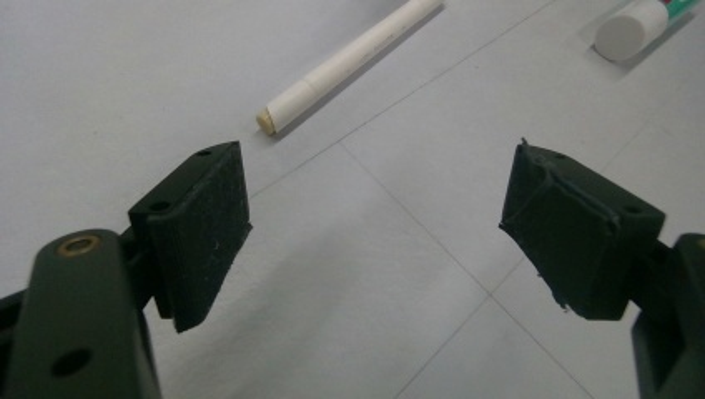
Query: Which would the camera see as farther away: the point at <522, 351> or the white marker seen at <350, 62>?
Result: The white marker seen at <350, 62>, it's more distant.
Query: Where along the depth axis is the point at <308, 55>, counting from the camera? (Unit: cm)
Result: The depth is 19cm.
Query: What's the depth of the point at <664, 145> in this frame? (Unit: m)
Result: It's roughly 0.19m from the lens.
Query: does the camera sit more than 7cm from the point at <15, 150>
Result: Yes.
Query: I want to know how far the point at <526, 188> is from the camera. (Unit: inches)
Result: Approximately 4in.
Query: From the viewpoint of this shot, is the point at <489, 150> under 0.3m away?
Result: Yes.
